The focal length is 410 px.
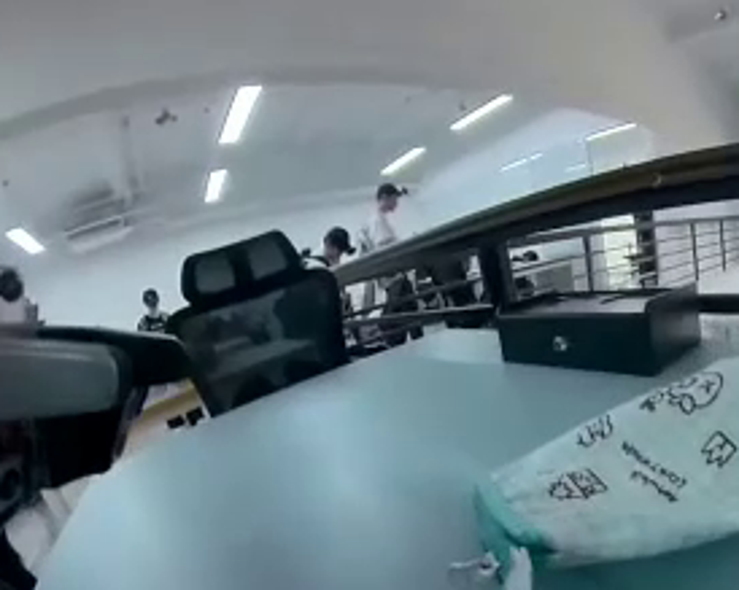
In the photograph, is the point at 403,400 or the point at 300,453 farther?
the point at 403,400

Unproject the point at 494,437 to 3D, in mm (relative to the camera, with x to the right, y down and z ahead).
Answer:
(112, 131, 352)

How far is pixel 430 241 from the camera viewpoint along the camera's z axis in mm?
1101

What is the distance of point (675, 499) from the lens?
0.137 m

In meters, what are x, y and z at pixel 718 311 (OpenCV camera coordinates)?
(0.496, -0.006, 0.459)

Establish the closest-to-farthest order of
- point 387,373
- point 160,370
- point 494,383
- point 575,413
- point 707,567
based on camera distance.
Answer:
point 707,567, point 160,370, point 575,413, point 494,383, point 387,373

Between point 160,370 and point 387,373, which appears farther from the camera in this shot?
point 387,373

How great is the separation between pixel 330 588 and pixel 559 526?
156 millimetres

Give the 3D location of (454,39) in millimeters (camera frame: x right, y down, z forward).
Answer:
(554, -2127, 3270)

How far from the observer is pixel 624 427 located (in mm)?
179

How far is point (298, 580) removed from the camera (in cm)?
24.1

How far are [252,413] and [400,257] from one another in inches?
26.55

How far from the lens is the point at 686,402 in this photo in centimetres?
16.8

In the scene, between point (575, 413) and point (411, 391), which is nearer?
point (575, 413)

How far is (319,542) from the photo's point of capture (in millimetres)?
277

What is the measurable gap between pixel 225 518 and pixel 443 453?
0.223 metres

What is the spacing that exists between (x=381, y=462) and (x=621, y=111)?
16.496 ft

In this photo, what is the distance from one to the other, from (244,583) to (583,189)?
0.710 metres

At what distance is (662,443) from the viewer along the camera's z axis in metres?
0.161

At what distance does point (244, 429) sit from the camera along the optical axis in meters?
0.670

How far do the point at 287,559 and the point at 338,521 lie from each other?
0.050 meters

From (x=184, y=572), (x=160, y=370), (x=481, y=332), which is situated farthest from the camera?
(x=481, y=332)

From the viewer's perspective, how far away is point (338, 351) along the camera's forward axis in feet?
4.255
